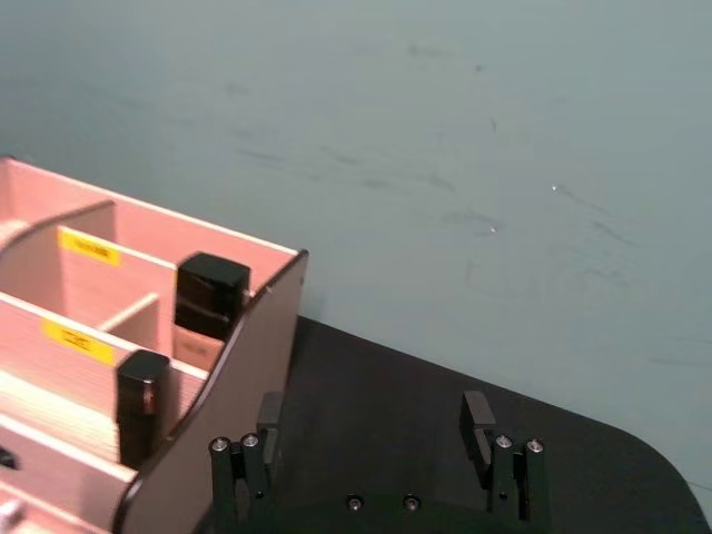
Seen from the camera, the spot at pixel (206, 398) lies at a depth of 22.3 centimeters.
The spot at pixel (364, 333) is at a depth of 49.3 centimeters.
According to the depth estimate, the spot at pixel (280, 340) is 32.6 centimeters from the camera.
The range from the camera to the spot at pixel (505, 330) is 44.4 centimeters.
